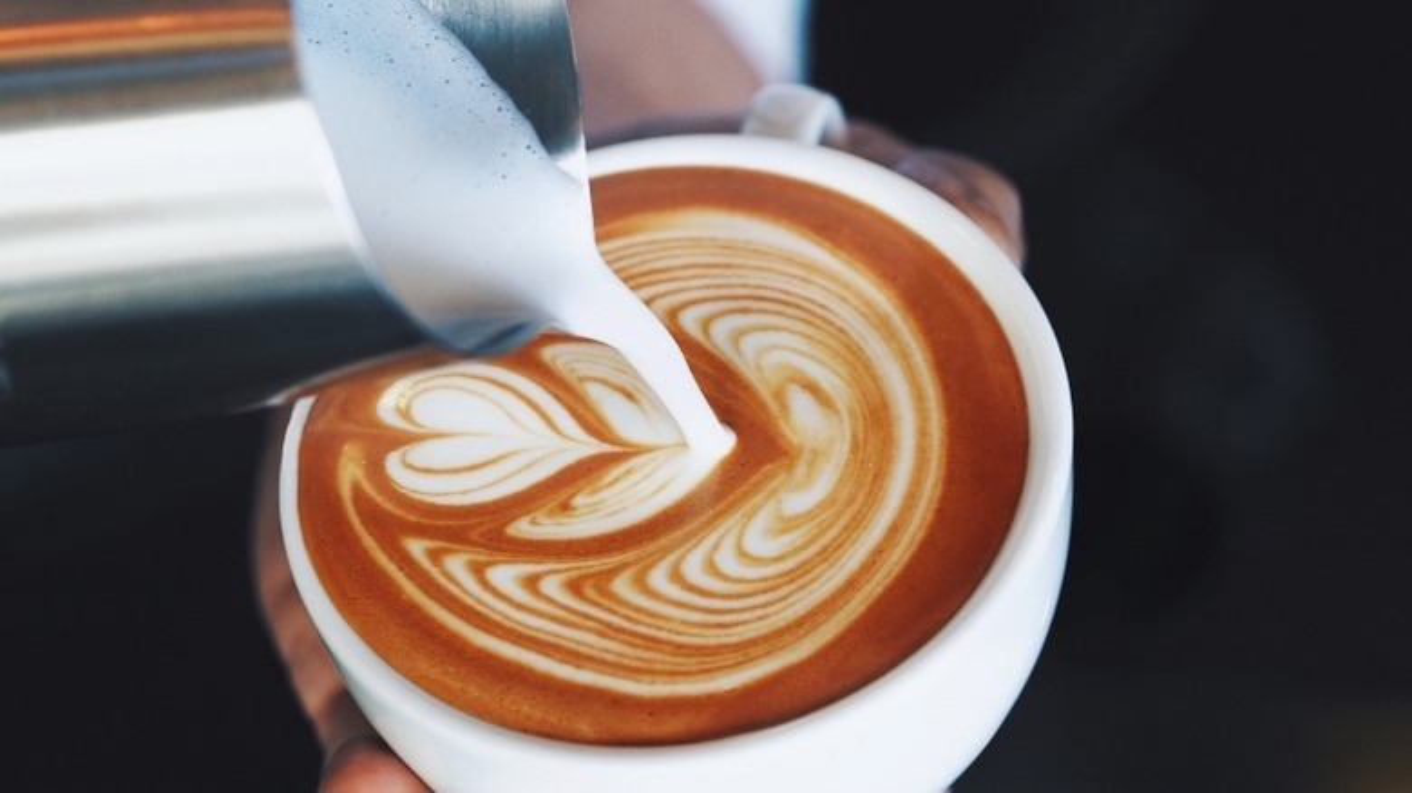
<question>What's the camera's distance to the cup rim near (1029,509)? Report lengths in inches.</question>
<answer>Around 10.2 in.</answer>
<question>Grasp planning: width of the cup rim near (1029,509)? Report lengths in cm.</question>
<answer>Around 10.0 cm.</answer>
